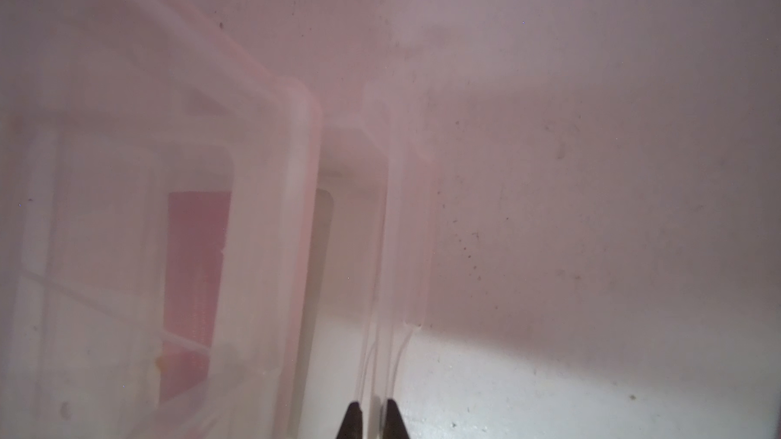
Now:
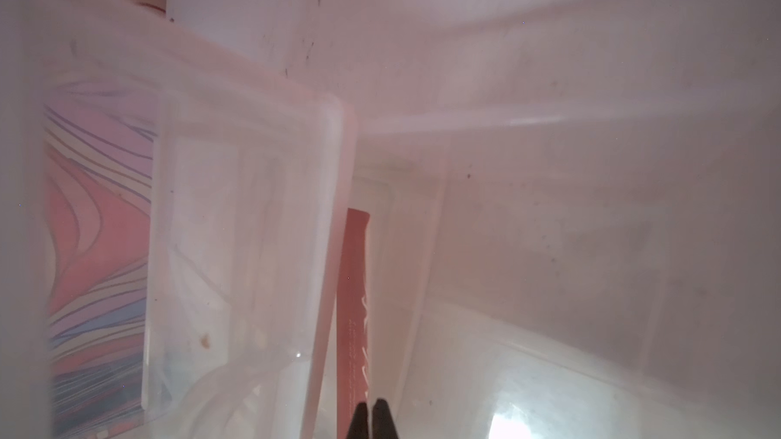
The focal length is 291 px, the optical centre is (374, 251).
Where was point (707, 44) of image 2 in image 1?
[553, 105]
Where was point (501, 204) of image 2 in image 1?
[428, 225]
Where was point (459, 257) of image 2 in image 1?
[395, 276]
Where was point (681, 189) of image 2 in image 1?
[554, 205]
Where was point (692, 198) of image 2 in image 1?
[561, 211]
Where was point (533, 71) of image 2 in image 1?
[441, 113]
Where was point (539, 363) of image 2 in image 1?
[475, 361]
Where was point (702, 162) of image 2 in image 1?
[563, 185]
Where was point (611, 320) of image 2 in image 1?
[523, 311]
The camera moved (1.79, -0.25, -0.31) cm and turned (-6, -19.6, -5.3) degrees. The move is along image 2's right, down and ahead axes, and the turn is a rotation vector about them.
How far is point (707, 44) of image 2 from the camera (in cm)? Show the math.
In image 1: (553, 105)
Lens distortion: small, but non-square pixels can throw off triangulation
Depth by eye: about 8.6 cm
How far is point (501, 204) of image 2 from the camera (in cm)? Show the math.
In image 1: (428, 225)
Lens distortion: small
Without the rotation = (428, 225) rotated by (6, 19.6, 5.3) degrees = (549, 199)
Shift in x = 549 - 501 = 48 px
Pixels from centre = 549 - 374 = 175 px
Depth = (focal length * move right - pixels from centre * move ahead) / shift = (291 * 1.79 - 175 * (-0.31)) / 48 = (520.89 - (-54.25)) / 48 = 575.14 / 48 = 12.0 cm
